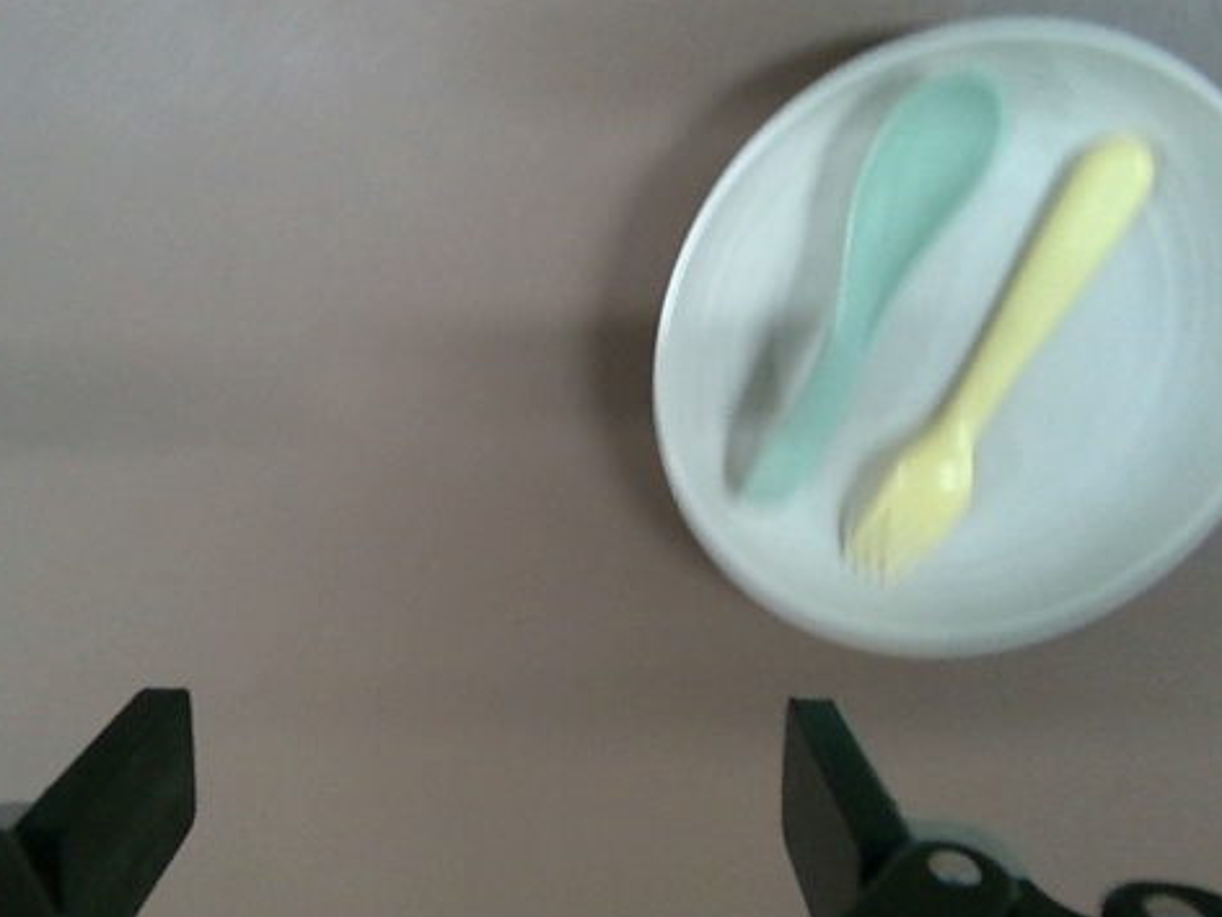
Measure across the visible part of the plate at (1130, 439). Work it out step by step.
True size ≈ 20.9 cm
Opposite edges: (978, 22), (978, 651)
Apparent size = 651 - 22 = 629 px
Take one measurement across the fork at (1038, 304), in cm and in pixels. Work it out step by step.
True size ≈ 16.1 cm
Opposite edges: (874, 574), (1139, 141)
Apparent size = √((1139 - 874)² + (574 - 141)²) = 508 px
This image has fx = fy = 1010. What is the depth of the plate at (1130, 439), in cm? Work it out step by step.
Depth = focal length · true size / apparent size = 1010 · 20.9 / 629 = 33.6 cm
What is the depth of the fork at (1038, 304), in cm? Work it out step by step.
Depth = focal length · true size / apparent size = 1010 · 16.1 / 508 = 32.0 cm
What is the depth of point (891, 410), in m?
0.336
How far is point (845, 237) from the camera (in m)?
0.310
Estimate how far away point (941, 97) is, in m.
0.287
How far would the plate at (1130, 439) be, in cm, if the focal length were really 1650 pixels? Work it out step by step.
Depth = focal length · true size / apparent size = 1650 · 20.9 / 629 = 54.8 cm
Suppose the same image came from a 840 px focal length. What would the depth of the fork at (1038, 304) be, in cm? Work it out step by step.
Depth = focal length · true size / apparent size = 840 · 16.1 / 508 = 26.6 cm
